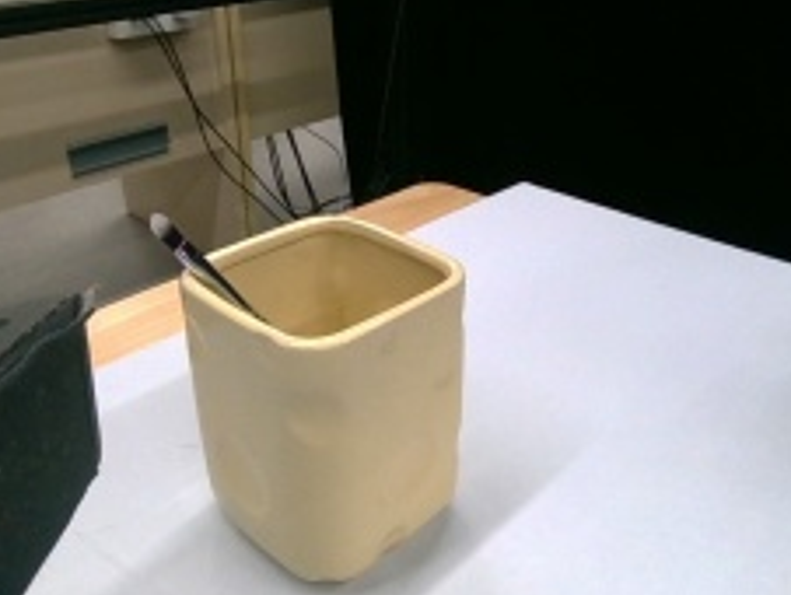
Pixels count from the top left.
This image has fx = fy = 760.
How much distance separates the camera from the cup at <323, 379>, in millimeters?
The cup at <323, 379> sits about 230 mm away.
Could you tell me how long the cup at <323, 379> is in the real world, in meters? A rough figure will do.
Maybe 0.14 m.
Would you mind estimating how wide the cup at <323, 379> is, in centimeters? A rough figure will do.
About 9 cm, judging by the image.
